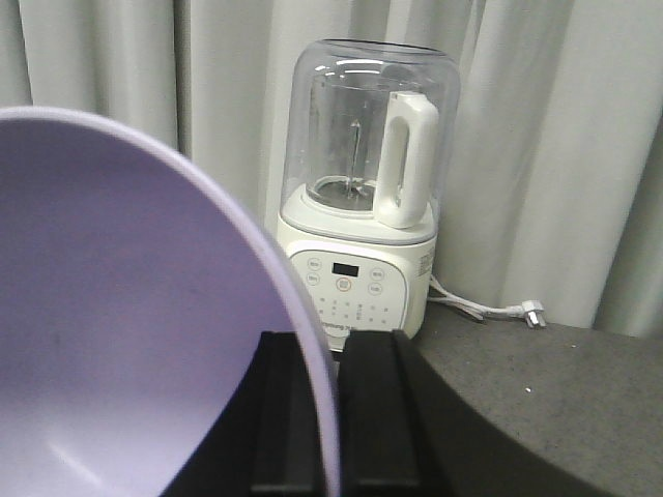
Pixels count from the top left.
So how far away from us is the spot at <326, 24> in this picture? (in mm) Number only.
658

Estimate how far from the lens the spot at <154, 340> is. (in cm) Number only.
16.3

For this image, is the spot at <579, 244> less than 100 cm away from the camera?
Yes

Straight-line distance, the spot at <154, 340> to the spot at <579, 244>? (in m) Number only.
0.677

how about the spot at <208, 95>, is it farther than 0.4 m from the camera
Yes

